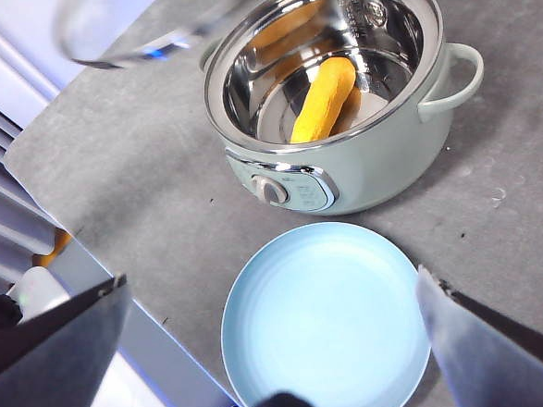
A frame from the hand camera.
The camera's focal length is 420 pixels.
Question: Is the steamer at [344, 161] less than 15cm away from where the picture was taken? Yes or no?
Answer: no

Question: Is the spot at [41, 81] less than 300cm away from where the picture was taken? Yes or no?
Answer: yes

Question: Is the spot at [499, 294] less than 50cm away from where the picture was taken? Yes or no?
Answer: yes

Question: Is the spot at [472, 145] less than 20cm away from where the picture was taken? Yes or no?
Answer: no

